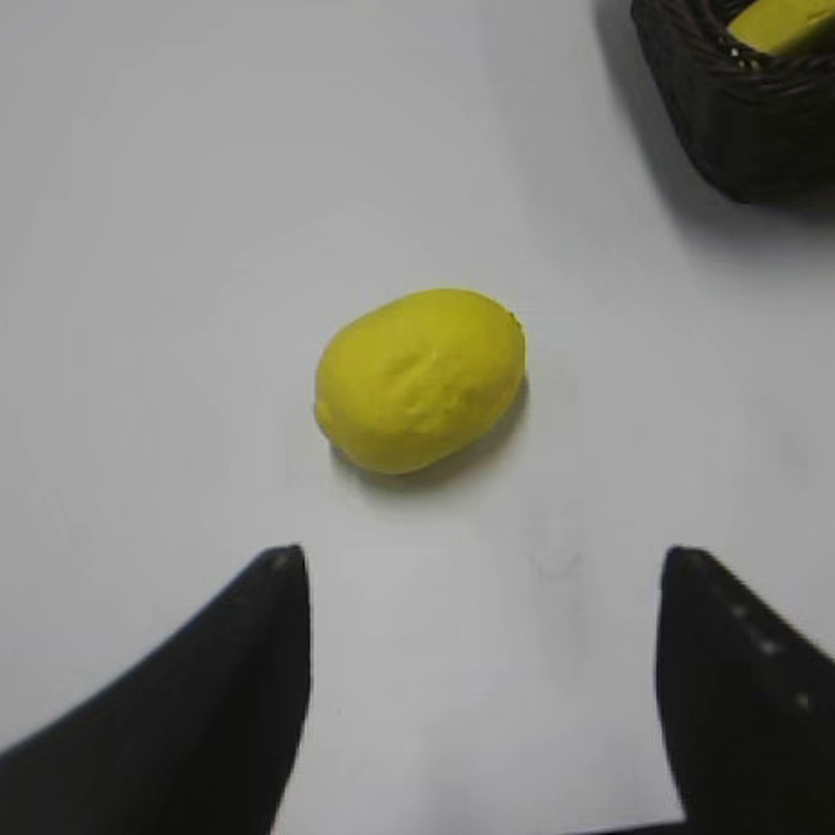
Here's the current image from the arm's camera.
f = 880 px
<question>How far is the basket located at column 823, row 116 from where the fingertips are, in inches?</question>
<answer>Around 11.7 inches.</answer>
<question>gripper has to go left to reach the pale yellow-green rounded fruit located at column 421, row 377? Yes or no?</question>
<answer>Yes.</answer>
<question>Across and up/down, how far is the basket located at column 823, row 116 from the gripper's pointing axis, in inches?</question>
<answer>5.3 inches right / 1.8 inches up.</answer>
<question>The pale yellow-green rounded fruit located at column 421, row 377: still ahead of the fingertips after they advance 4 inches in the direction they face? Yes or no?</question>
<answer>Yes.</answer>
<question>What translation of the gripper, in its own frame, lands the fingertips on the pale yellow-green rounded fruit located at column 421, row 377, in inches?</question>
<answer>0.8 inches left / 1.6 inches down / 7.9 inches forward.</answer>
